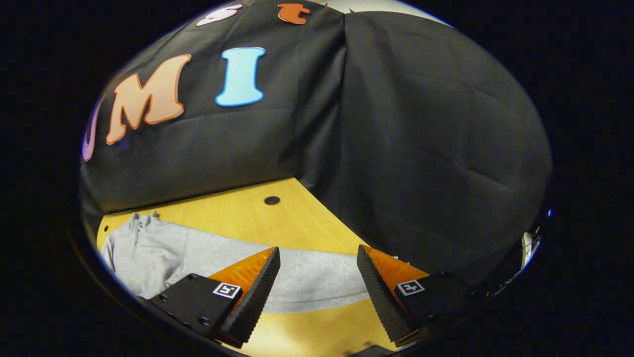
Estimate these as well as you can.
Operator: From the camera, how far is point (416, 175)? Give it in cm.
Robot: 53.4 centimetres
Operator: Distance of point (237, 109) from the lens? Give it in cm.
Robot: 41.7 centimetres
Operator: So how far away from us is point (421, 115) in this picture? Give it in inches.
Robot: 17.8 inches
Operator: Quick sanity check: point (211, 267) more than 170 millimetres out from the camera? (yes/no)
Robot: Yes
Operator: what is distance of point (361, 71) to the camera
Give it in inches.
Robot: 21.5 inches
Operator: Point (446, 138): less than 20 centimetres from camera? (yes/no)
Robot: No
